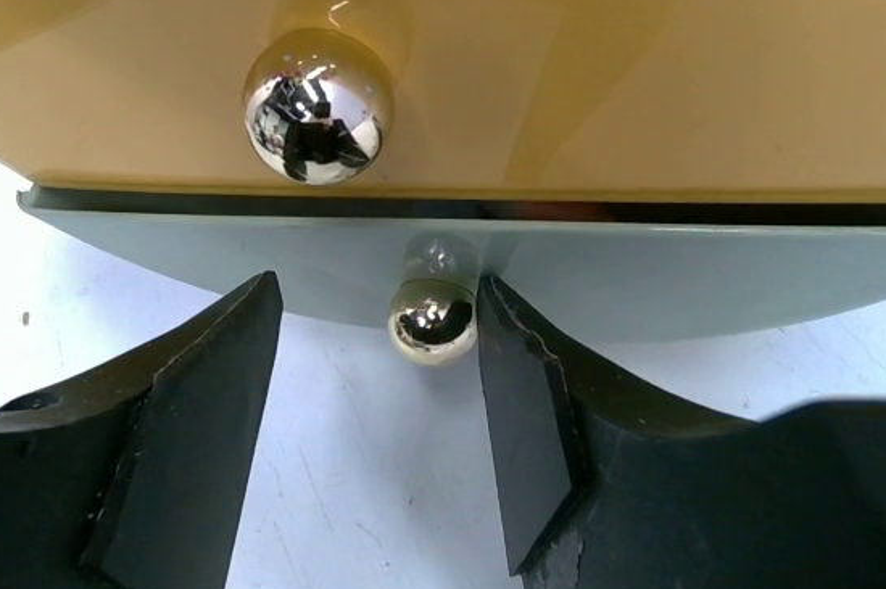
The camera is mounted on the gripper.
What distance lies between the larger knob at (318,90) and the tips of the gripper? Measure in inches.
About 2.8in.
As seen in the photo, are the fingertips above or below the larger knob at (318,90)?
Below.
